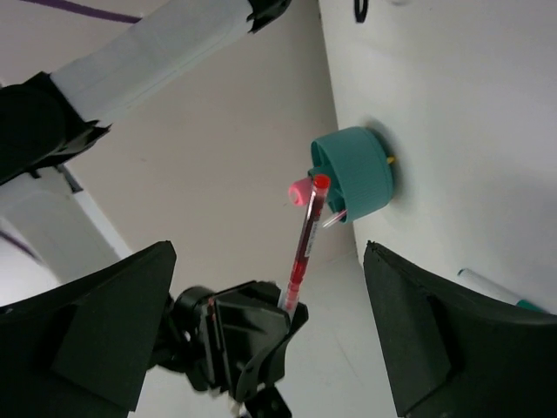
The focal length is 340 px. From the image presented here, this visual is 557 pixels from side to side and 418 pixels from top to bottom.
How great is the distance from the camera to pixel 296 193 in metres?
0.554

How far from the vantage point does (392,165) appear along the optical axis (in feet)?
1.743

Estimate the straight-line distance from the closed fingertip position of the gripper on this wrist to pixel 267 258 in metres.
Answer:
0.848

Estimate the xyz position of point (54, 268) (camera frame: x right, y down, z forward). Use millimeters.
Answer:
(-231, 60, 342)

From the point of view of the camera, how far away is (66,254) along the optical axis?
0.343 m

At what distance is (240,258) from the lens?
959 mm

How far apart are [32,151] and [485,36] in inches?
15.67

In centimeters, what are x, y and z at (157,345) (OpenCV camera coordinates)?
(-13.0, 14.2, 35.5)

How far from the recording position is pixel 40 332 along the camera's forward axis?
0.069 m

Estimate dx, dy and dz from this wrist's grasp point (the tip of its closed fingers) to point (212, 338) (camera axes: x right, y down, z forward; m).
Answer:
(-0.056, 0.099, 0.161)

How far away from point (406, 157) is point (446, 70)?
0.522 feet

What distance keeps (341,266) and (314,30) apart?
662 mm

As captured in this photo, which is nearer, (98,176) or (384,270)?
(384,270)

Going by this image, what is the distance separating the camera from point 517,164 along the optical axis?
0.953ft

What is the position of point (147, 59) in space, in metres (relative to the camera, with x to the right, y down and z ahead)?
(-0.126, -0.140, 0.317)

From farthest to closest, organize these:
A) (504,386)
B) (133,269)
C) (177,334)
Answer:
1. (177,334)
2. (133,269)
3. (504,386)

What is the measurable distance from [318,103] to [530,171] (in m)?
0.556

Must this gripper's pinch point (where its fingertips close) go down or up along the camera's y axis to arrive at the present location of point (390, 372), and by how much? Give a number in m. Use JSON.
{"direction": "down", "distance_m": 0.038}

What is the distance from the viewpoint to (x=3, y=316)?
0.239 ft

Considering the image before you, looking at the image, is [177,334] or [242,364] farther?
[177,334]

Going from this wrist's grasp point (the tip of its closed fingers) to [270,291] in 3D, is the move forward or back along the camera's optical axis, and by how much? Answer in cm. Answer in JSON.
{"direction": "forward", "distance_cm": 14.9}

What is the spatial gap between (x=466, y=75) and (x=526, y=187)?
114 mm

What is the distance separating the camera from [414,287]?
0.313 feet

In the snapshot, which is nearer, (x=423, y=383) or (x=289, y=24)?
(x=423, y=383)

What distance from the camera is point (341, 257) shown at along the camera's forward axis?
107.5cm

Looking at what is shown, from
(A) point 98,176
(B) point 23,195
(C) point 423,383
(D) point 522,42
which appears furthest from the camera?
(A) point 98,176

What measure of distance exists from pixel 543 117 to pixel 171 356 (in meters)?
0.406
